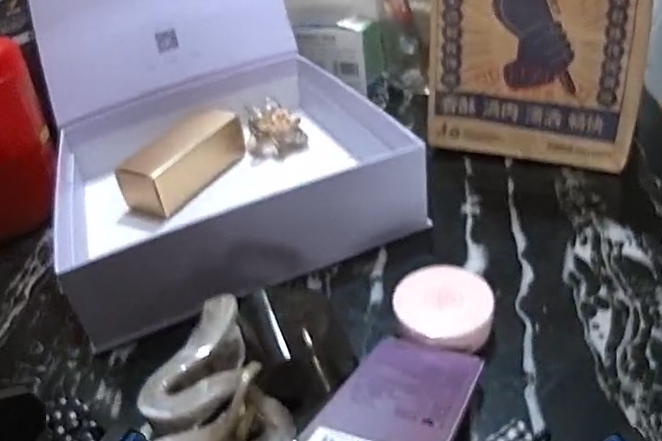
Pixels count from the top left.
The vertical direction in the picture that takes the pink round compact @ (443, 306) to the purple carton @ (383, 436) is down.
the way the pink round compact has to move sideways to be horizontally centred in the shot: left.
